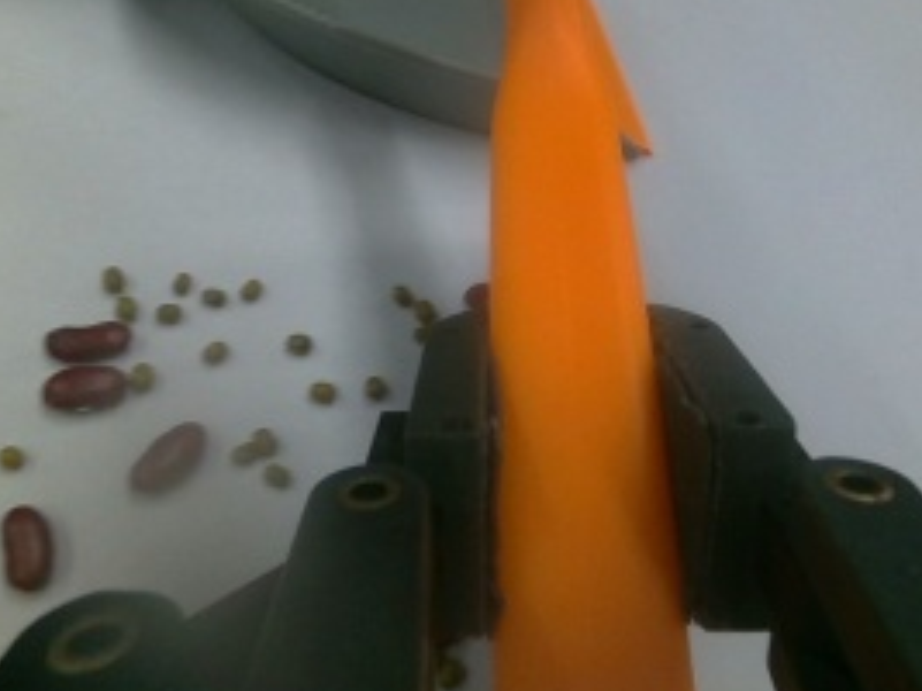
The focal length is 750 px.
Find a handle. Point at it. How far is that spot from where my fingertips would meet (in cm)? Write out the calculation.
Where the fingertips would meet: at (558, 370), depth ≈ 11.2 cm
Handle: at (571, 343), depth ≈ 8.9 cm
Ahead = object depth − fingertip depth = 8.9 − 11.2 = -2.3 cm
Right of the fingertips ≈ 0.0 cm
Down from the fingertips ≈ -0.4 cm
Distance = √(ahead² + right² + down²) = √((-2.3)² + 0.0² + (-0.4)²) = 2.3 cm
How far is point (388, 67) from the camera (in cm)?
20.3
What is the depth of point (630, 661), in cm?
7.4
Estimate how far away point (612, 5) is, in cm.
28.1
